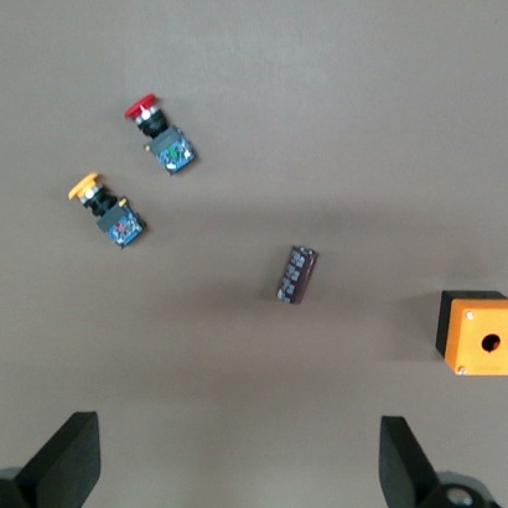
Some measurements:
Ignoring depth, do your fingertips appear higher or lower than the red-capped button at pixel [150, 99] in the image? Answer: Lower.
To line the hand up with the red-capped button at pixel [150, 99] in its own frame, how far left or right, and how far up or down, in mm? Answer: Left by 112 mm; up by 177 mm.
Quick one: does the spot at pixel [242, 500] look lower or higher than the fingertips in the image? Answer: Lower.
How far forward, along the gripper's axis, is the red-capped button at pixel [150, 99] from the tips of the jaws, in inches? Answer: 13.5 in.
